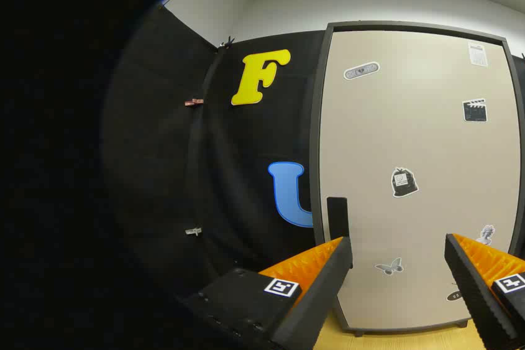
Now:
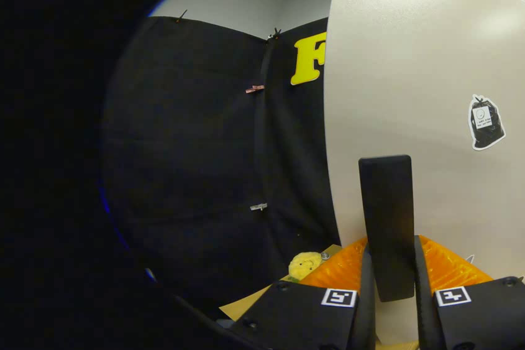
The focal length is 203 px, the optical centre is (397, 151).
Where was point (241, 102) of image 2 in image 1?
[181, 116]
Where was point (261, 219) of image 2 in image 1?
[198, 243]
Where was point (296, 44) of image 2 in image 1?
[245, 59]
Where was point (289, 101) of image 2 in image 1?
[227, 122]
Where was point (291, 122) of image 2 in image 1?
[225, 144]
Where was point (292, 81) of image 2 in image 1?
[233, 101]
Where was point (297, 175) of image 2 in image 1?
[229, 201]
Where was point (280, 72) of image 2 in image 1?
[222, 87]
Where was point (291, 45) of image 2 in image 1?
[239, 58]
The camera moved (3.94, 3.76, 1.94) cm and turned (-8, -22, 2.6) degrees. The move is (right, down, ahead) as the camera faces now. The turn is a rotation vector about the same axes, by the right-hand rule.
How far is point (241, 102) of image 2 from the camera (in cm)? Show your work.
In image 1: (181, 116)
Lens distortion: too large to triangulate
Estimated depth ≈ 70.0 cm
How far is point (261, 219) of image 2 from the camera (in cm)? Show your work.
In image 1: (198, 243)
Lens distortion: too large to triangulate
Estimated depth ≈ 76.2 cm
